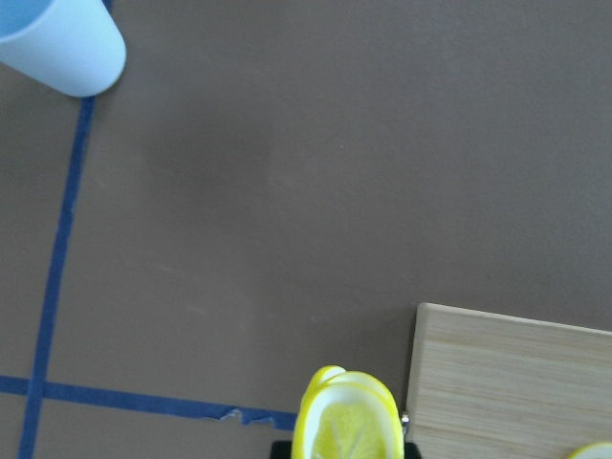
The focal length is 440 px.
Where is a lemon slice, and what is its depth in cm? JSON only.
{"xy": [347, 418], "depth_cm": 13.7}
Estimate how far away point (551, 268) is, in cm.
26.3
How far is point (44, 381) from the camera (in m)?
0.27
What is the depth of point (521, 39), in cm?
28.6
